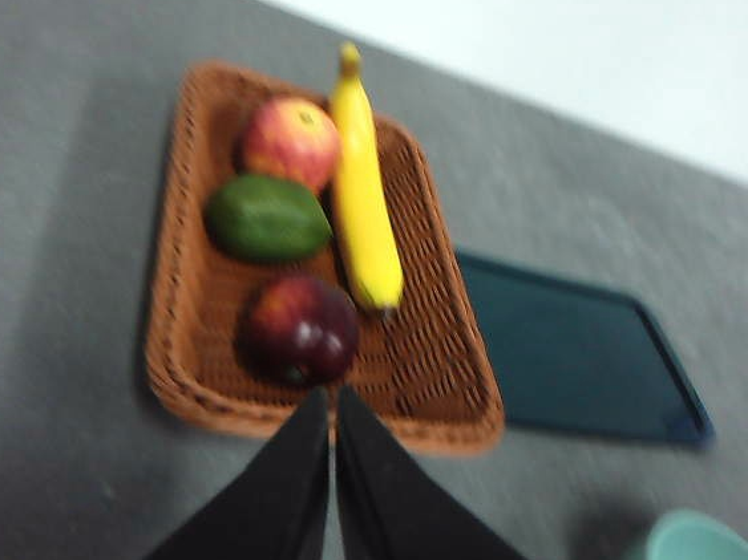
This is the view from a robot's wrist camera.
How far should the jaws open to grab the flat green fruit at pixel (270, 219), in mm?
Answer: 55 millimetres
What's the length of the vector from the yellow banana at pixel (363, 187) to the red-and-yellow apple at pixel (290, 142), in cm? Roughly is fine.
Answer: 6 centimetres
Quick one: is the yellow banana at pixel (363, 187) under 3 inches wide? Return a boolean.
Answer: true
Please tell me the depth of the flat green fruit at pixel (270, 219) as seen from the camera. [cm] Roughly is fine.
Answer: 37 centimetres
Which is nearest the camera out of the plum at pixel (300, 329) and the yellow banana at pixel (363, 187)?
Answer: the plum
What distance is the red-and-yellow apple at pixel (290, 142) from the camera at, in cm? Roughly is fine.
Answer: 40 centimetres
